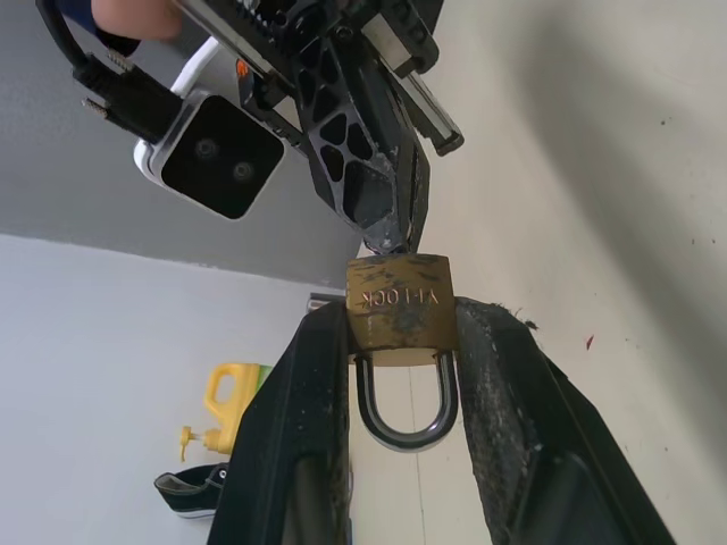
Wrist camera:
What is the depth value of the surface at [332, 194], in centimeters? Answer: It's 14.2cm away.
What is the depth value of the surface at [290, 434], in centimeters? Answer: It's 6.1cm away.
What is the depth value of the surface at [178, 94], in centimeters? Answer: It's 15.5cm away.
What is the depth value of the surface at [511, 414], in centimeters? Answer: It's 6.3cm away.
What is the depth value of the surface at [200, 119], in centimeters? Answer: It's 15.6cm away.
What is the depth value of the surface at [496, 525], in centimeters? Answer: It's 7.0cm away.
